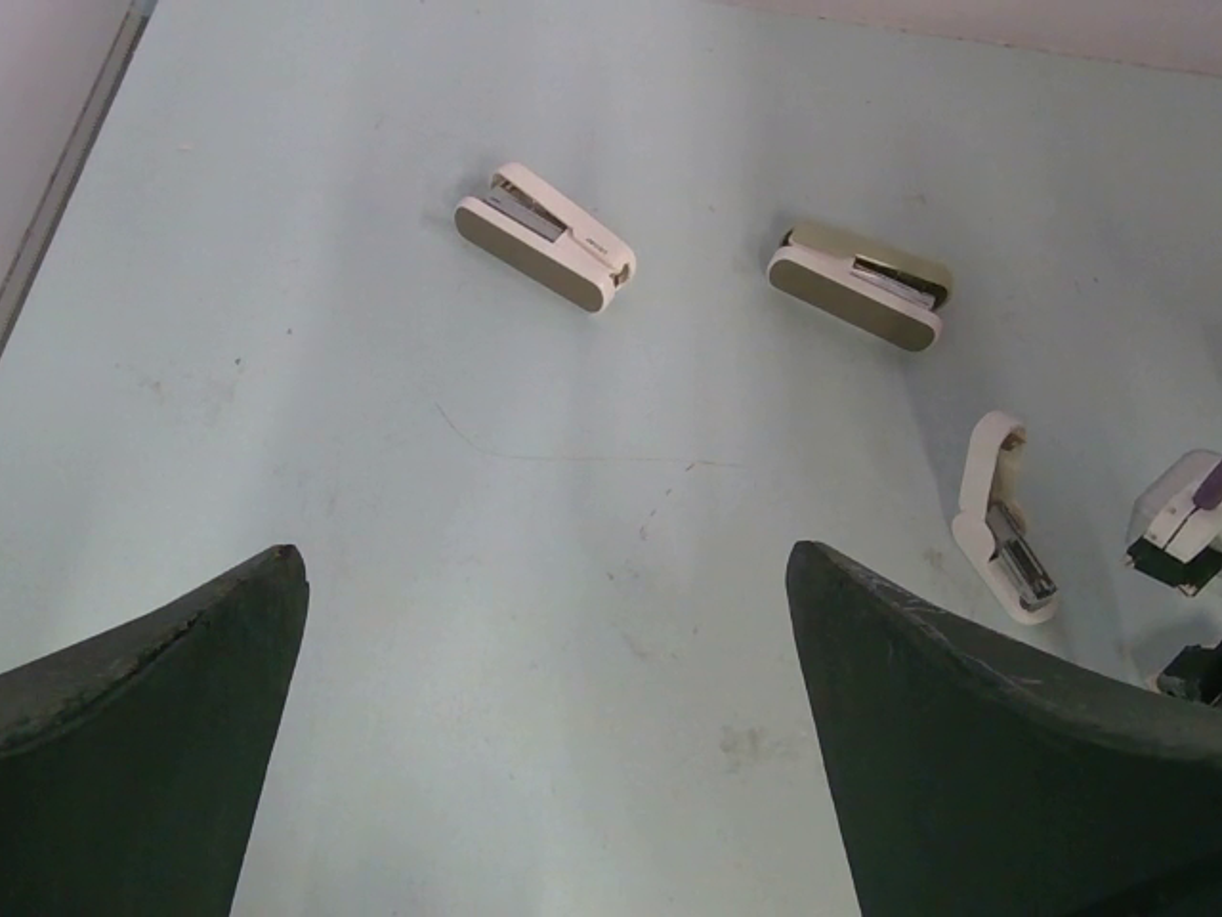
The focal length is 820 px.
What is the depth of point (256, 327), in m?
0.449
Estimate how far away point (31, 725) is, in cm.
7.1
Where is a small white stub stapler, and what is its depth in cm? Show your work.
Position in the image: (522, 220)
Edges: (522, 271), (573, 204)
Size in pixels = sqrt((573 - 522)**2 + (271 - 204)**2) = 84 px
Real size ~ 4.8 cm
Depth = focal length * real size / size in pixels = 820 * 4.8 / 84 = 46.9 cm
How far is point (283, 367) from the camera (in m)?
0.440
